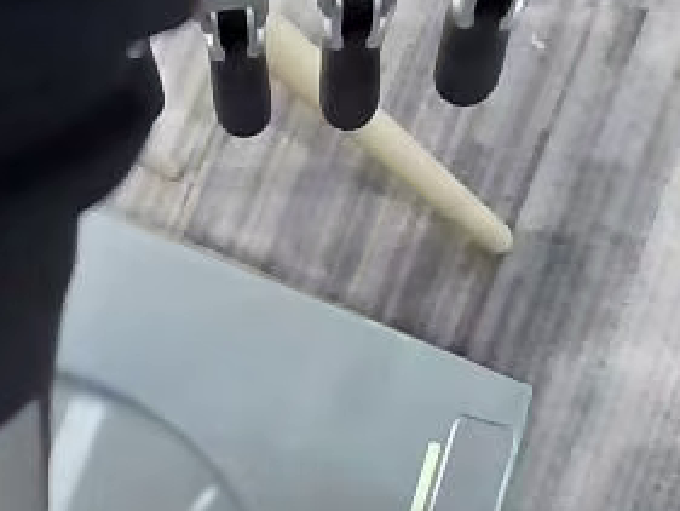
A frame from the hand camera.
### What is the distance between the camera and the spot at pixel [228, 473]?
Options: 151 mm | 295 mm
295 mm

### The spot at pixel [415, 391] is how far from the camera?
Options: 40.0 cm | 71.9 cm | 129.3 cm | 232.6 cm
40.0 cm

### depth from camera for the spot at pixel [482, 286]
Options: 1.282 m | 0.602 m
0.602 m

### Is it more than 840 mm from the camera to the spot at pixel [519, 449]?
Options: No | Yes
No

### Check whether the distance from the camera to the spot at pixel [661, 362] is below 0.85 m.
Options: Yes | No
Yes

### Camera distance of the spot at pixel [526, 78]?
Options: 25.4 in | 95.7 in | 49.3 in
25.4 in

